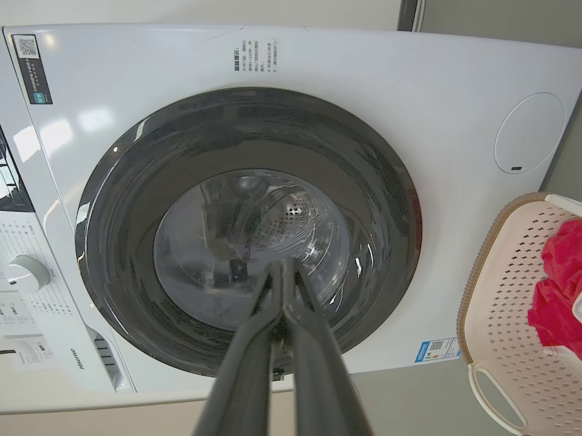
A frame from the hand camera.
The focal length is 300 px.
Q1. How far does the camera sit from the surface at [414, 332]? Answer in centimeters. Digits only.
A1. 60.1

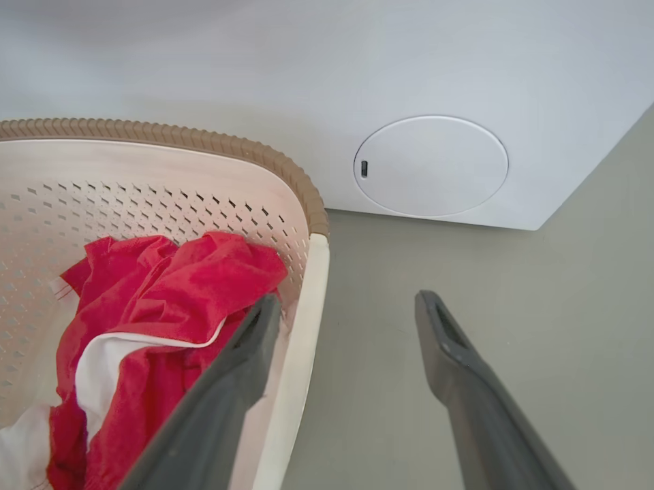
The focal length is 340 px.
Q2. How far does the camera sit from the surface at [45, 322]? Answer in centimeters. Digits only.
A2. 29.3

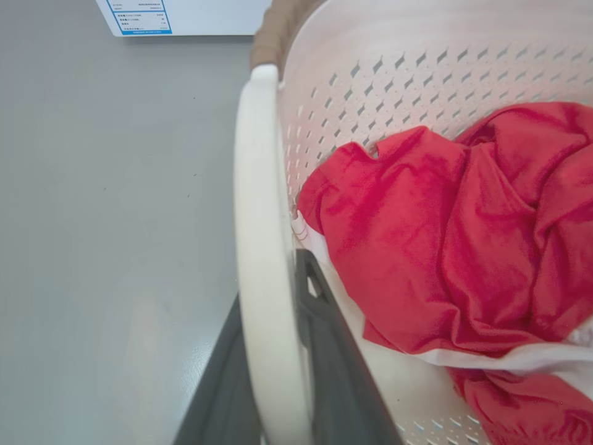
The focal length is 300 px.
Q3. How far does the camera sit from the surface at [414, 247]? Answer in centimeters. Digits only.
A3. 20.6

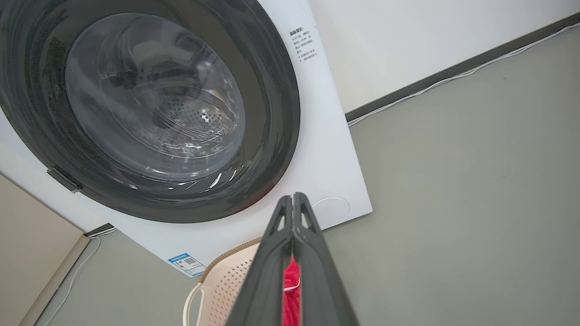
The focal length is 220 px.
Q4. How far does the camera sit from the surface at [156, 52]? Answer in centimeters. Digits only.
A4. 38.0

